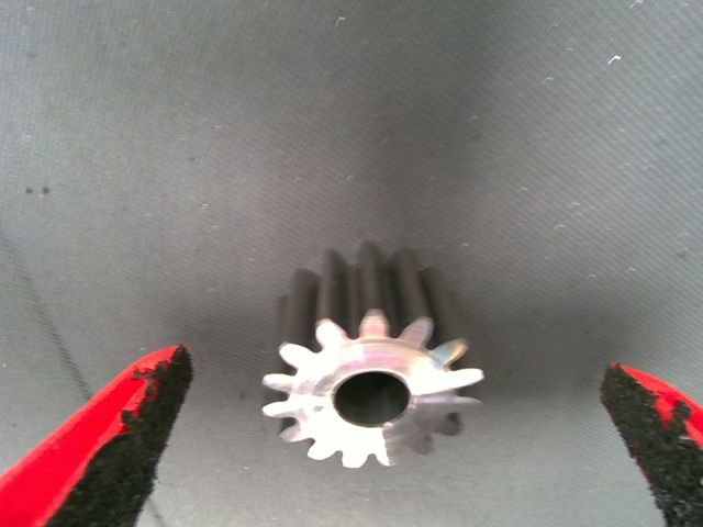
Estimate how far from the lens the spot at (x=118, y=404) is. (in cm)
7.4 cm, roughly.
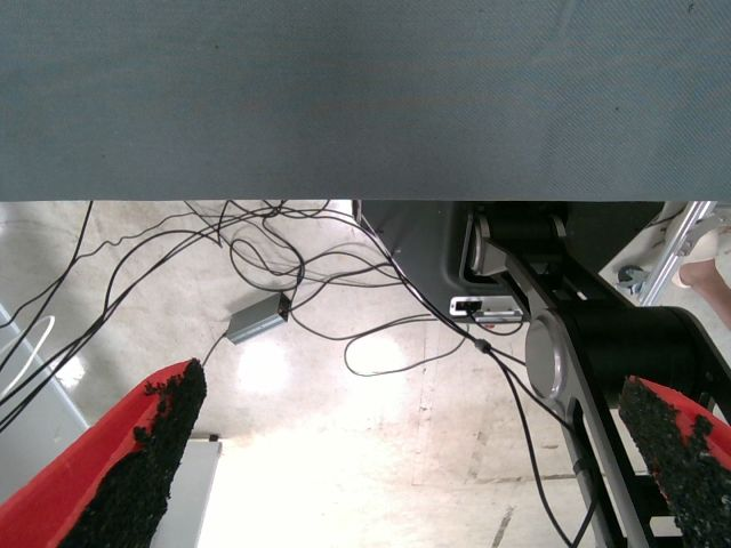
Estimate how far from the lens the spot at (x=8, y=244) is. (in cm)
127.3 cm, roughly.
